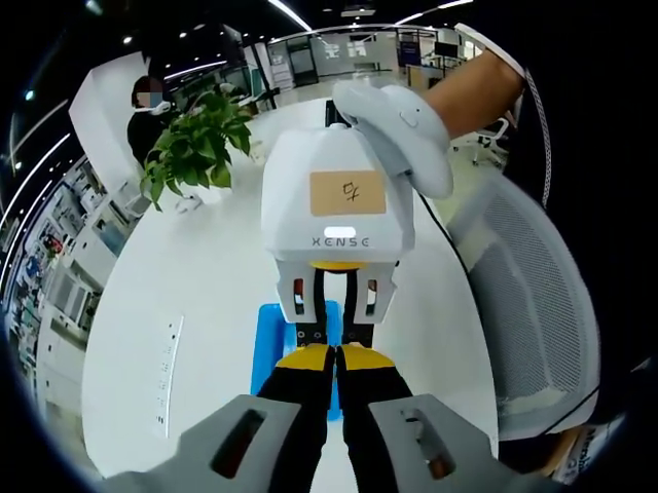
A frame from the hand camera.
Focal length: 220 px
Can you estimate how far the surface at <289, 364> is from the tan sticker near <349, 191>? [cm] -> 7.5 centimetres
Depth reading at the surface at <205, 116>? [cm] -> 44.8 centimetres
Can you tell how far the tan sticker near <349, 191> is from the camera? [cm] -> 6.9 centimetres
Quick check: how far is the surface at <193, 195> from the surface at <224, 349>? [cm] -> 54.0 centimetres
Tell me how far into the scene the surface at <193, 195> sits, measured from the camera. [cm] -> 61.3 centimetres
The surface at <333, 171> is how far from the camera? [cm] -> 7.0 centimetres
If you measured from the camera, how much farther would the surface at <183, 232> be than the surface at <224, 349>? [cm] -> 24.6 centimetres
